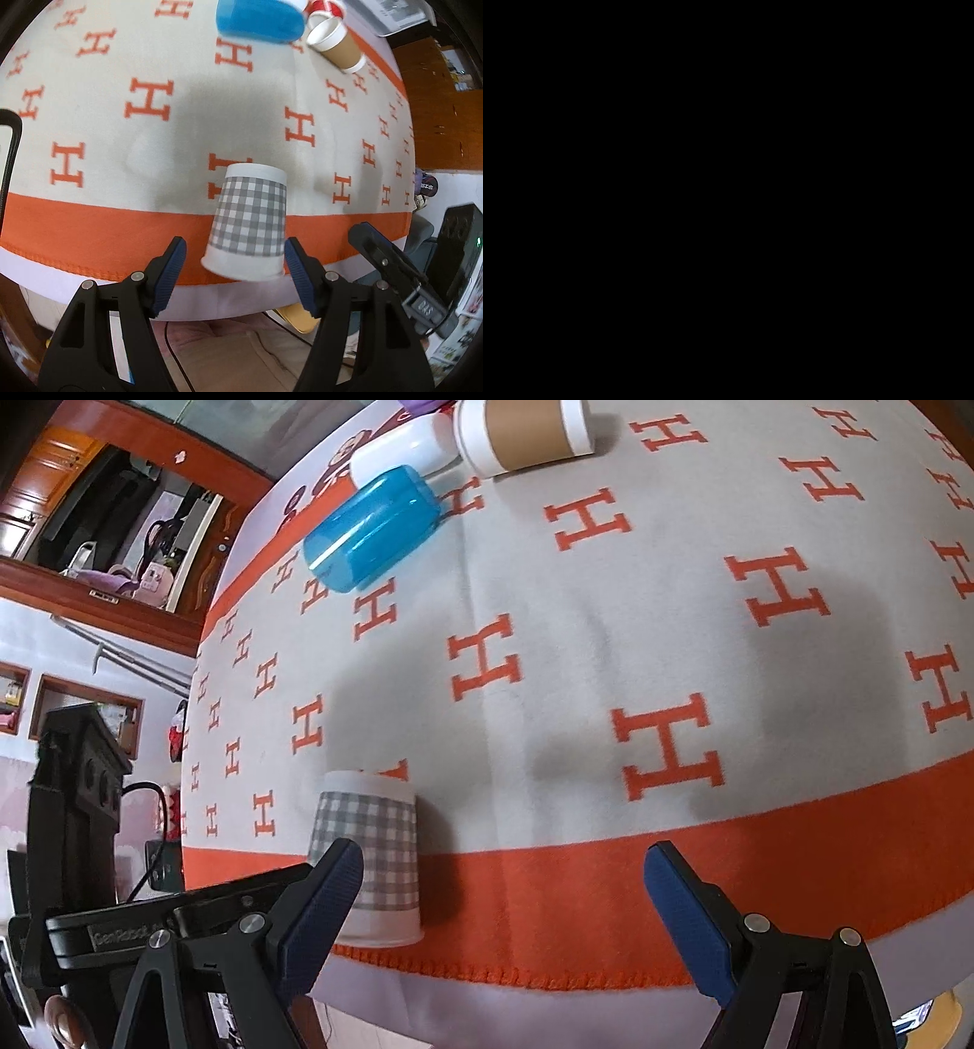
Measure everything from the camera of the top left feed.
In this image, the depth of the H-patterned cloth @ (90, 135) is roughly 5.4 in.
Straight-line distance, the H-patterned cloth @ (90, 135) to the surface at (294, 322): 37.9 in.
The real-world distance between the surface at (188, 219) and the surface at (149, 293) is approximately 4.4 in.
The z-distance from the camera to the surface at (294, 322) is 26.8 in.
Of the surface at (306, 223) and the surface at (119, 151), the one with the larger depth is the surface at (306, 223).
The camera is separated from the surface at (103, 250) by 5.8 in.
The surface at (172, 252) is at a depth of 3.9 in.
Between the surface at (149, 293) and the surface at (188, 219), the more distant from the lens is the surface at (188, 219).
